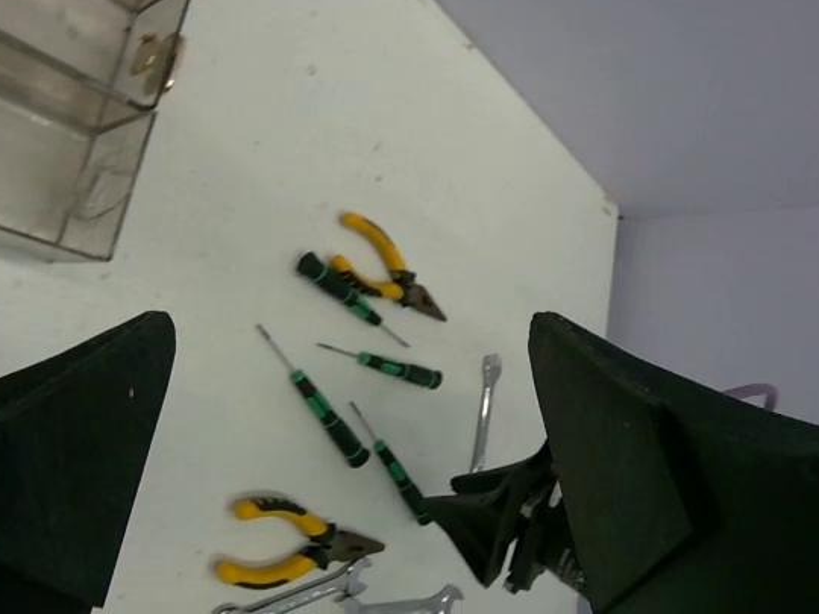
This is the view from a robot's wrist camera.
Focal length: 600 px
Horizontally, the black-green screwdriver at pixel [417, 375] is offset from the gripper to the right.
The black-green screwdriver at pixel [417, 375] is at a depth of 0.517 m.
